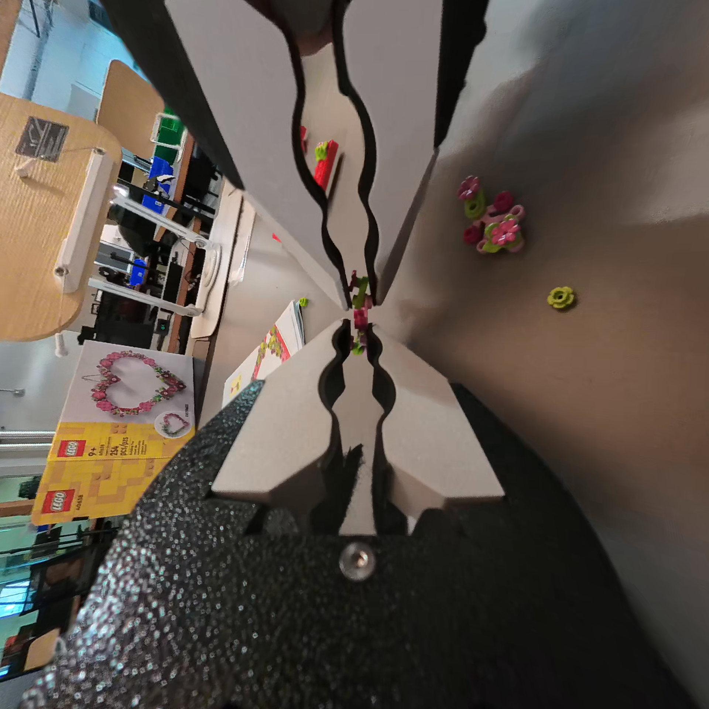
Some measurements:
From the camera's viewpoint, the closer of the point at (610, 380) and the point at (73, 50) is the point at (610, 380).
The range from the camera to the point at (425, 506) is 7 centimetres.
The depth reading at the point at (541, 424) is 10 centimetres.
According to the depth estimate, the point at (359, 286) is 13 centimetres from the camera.
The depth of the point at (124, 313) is 284 centimetres.
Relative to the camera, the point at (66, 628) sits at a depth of 326 centimetres.
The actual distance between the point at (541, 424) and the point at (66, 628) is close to 540 centimetres.
